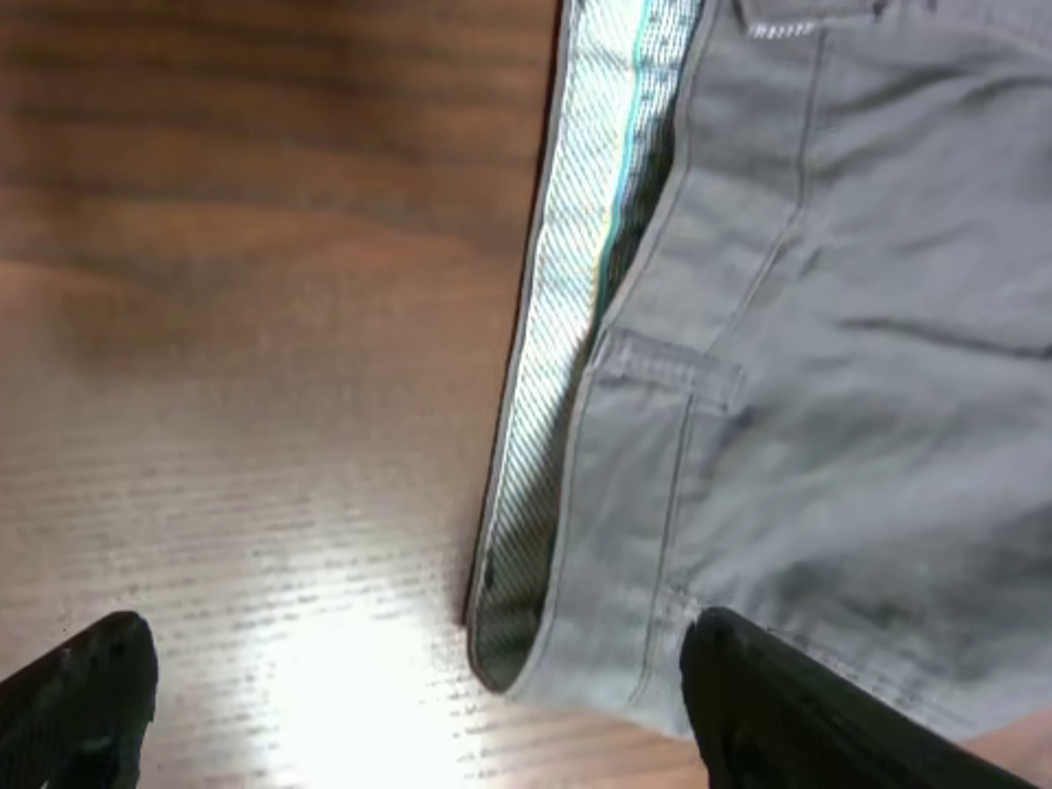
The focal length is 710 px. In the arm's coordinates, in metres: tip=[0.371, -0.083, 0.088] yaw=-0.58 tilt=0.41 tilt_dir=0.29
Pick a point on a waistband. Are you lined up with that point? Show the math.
Waistband: pixel (559, 441)
Spot straight below the gripper: (316, 469)
Offset right in the image ≈ 0.070 m
Offset up in the image ≈ 0.005 m
Image right, in the arm's axes = (cos(yaw), sin(yaw)) = (cos(-0.58), sin(-0.58)) = (0.836, -0.548)
Image up, in the arm's axes = (-sin(yaw), cos(yaw)) = (0.548, 0.836)
Move = offset right · image right + offset up · image up = 0.070 · (0.836, -0.548) + 0.005 · (0.548, 0.836) = (0.061, -0.034) m
Goal = tip + move = (0.371, -0.083) + (0.061, -0.034) = (0.432, -0.117) m
Distance to move = √(0.061² + (-0.034)²) = 0.070 m
Lined up (within 0.02 m)? 0.070 ≥ 0.02, so no
